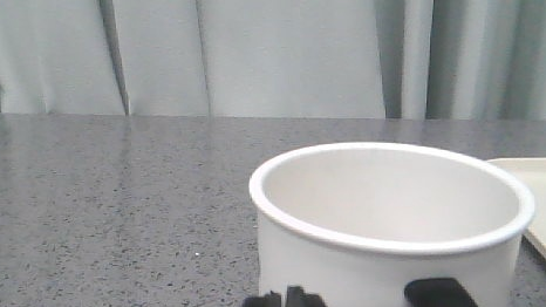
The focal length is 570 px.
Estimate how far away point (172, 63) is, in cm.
59.2
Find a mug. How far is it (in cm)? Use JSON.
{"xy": [363, 222], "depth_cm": 24.2}
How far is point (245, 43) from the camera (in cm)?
59.7
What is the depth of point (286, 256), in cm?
17.1
